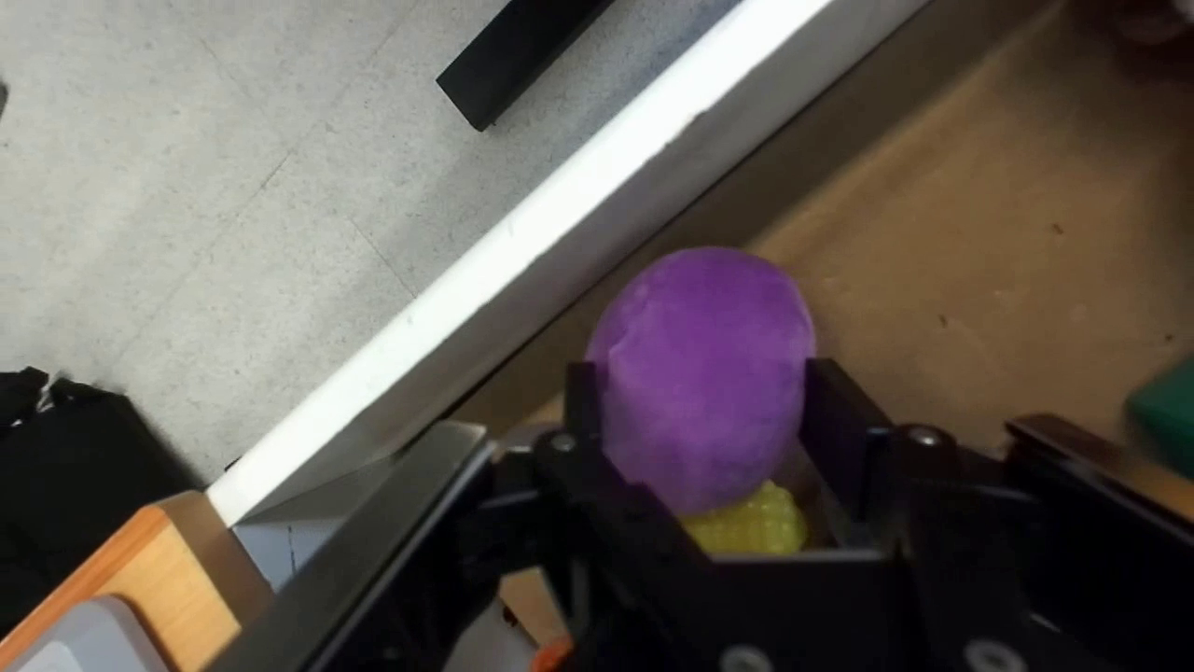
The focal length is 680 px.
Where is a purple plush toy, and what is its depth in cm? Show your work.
Pixel: (698, 353)
Endpoints: (681, 251), (732, 502)
Apparent size = sqrt((732 - 681)^2 + (502 - 251)^2) = 256 px
Physical size: about 6.1 cm
Depth = focal length * physical size / apparent size = 680 * 6.1 / 256 = 16.2 cm
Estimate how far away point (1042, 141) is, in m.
0.180
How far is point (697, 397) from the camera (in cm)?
15.3
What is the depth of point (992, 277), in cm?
18.4
